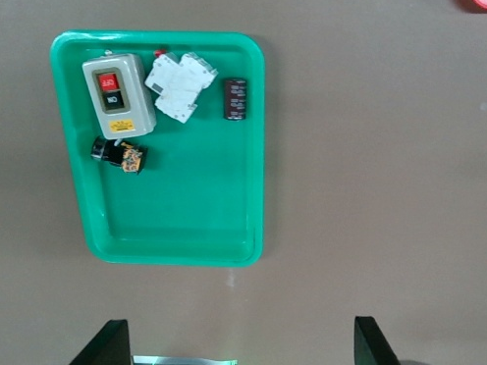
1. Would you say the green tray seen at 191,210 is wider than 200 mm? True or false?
True.
